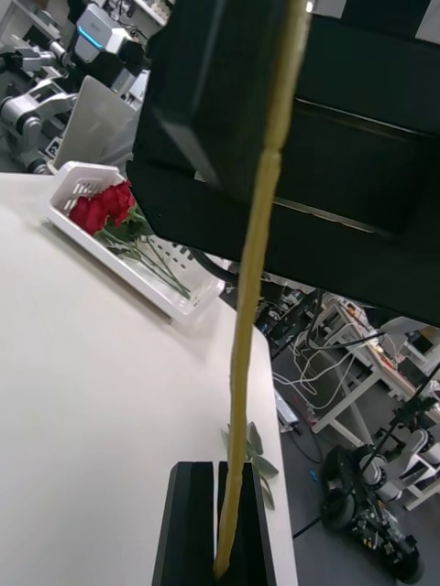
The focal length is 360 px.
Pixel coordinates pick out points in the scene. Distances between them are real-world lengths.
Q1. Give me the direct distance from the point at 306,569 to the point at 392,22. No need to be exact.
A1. It comes to 202 centimeters.

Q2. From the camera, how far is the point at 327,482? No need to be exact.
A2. 220 centimeters or so.

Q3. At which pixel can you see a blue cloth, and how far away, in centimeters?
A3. I don't see any blue cloth in this image.

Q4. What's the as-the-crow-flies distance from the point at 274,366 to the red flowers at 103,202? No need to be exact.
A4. roughly 283 centimeters

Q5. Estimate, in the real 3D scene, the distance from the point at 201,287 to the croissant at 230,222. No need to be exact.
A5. I can't see the croissant here.

